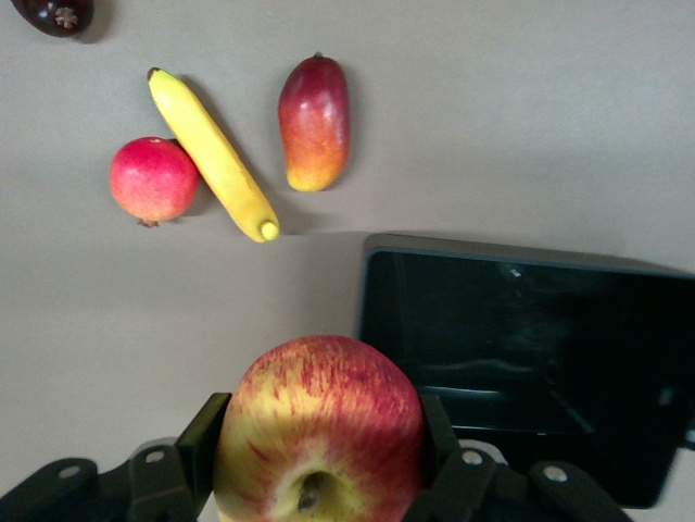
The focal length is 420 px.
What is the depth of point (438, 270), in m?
0.472
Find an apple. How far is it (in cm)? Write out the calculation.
Position in the image: (321, 435)
Edge pixels: (222, 428), (424, 428)
Size in the image = 424 - 222 = 202 px
Physical size ≈ 6.5 cm
Depth = focal length · physical size / size in the image = 420 · 6.5 / 202 = 13.5 cm
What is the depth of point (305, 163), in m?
0.390
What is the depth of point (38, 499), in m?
0.093
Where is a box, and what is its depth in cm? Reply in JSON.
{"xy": [554, 353], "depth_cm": 50.4}
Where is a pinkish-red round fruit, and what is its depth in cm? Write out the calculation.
Position in the image: (153, 176)
Edge pixels: (124, 209), (182, 150)
Size in the image = √((182 - 124)² + (209 - 150)²) = 83 px
Physical size ≈ 7.6 cm
Depth = focal length · physical size / size in the image = 420 · 7.6 / 83 = 38.5 cm
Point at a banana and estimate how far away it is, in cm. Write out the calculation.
Position in the image: (193, 127)
Edge pixels: (153, 67), (270, 240)
Size in the image = √((270 - 153)² + (240 - 67)²) = 209 px
Physical size ≈ 19.3 cm
Depth = focal length · physical size / size in the image = 420 · 19.3 / 209 = 38.8 cm
